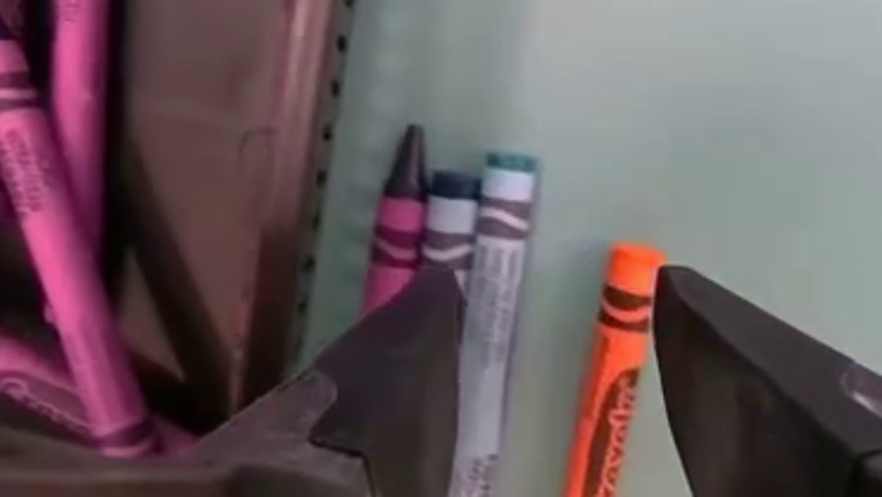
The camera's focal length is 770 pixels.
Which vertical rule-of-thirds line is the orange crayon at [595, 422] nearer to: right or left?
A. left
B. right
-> B
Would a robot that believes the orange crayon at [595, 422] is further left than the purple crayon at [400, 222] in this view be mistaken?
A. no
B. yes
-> B
